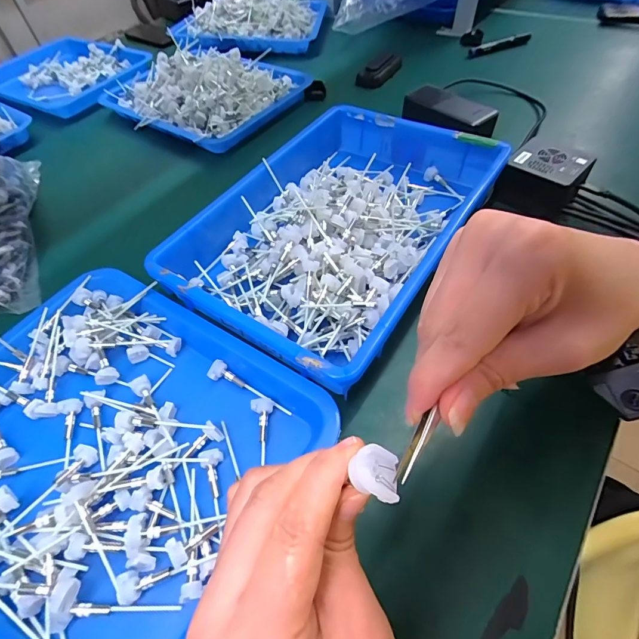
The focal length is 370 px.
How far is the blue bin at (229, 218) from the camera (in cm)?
42.1
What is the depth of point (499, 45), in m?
0.715
